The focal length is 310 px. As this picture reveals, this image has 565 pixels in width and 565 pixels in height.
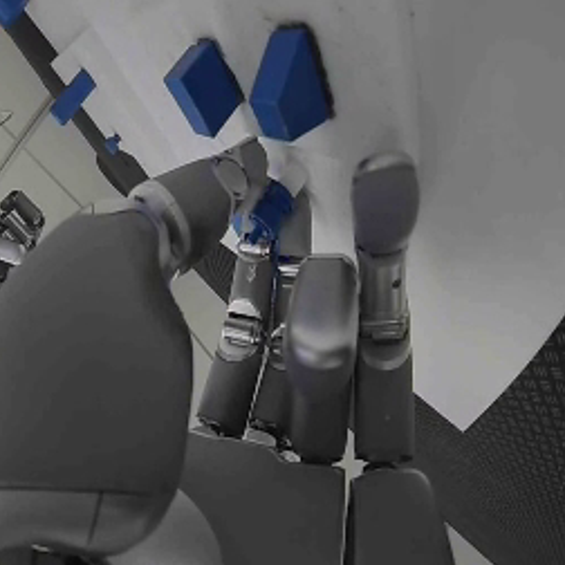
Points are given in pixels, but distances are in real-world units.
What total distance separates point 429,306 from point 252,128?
9.5cm

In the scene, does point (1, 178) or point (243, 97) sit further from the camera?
point (1, 178)

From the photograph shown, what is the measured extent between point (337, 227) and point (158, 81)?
11.3 cm

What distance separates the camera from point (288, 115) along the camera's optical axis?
6.6cm

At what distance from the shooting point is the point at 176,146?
20.4 cm

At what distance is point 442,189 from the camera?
0.269 ft

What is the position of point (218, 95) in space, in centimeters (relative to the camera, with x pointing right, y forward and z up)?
(-1.9, 9.0, 4.9)

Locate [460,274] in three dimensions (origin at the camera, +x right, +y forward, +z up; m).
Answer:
(0.063, 0.101, 0.001)

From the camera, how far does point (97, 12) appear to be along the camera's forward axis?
0.119m

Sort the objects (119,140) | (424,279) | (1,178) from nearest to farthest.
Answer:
(424,279) → (119,140) → (1,178)

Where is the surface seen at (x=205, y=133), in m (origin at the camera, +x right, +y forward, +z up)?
(-0.025, 0.096, 0.041)

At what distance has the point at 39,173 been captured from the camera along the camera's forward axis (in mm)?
1276

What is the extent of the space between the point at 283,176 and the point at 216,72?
0.047 metres

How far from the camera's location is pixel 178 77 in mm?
80

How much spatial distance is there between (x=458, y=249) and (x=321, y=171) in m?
0.054

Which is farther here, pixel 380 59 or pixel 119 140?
pixel 119 140

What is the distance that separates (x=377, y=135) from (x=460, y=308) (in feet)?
0.230

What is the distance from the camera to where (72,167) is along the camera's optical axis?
1.463 meters

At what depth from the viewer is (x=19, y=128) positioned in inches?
40.17

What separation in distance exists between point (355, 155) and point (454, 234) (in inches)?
1.45

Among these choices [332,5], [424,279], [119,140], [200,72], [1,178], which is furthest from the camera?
[1,178]

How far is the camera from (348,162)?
0.294 ft

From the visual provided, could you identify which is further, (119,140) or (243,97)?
(119,140)
